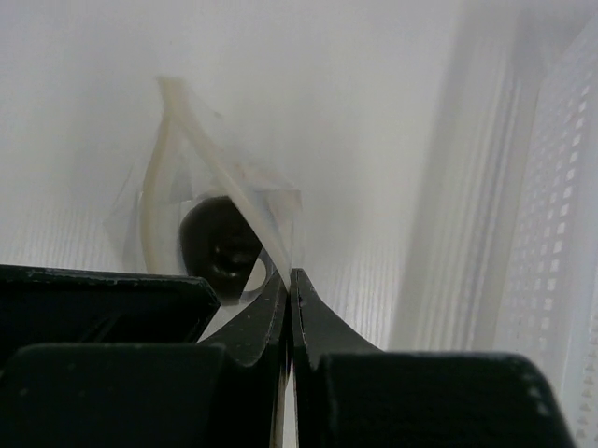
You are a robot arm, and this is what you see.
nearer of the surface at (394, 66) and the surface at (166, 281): The surface at (166, 281)
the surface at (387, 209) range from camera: 264mm
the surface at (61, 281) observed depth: 82mm
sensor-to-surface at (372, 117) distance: 270mm
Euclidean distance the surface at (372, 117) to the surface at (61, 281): 236mm
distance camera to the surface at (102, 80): 247mm
